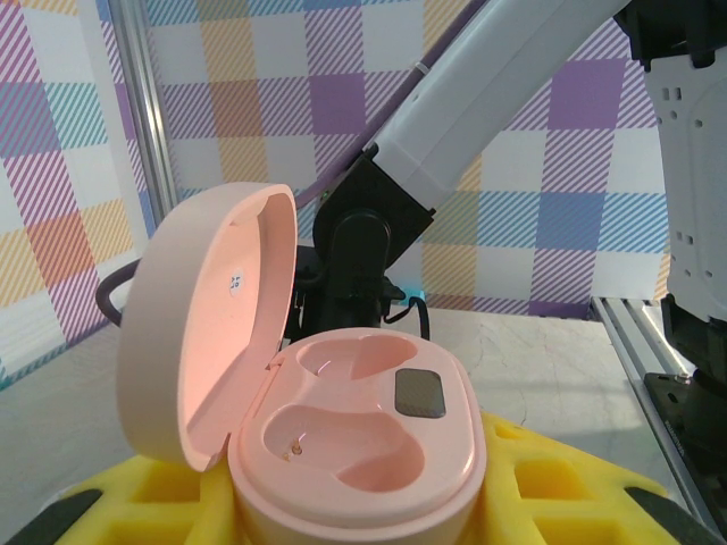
Operator: Say the depth of the point at (292, 115).
Robot: 71.6 cm.
Operator: Which is at a greater distance from the camera, the point at (403, 103) or the point at (122, 118)?
Robot: The point at (122, 118).
Operator: depth of the point at (208, 319)
Robot: 7.6 cm.
Operator: What's the distance to the point at (417, 414) from the camera position?
Robot: 7.1 cm.
Operator: How far is the point at (429, 108) from where the picture was taken?
Robot: 24.8 cm.
Operator: Quick one: depth of the point at (318, 422)?
Robot: 7.2 cm.
Operator: How distant is the point at (292, 115) from the point at (208, 319)?
Robot: 69.6 cm.
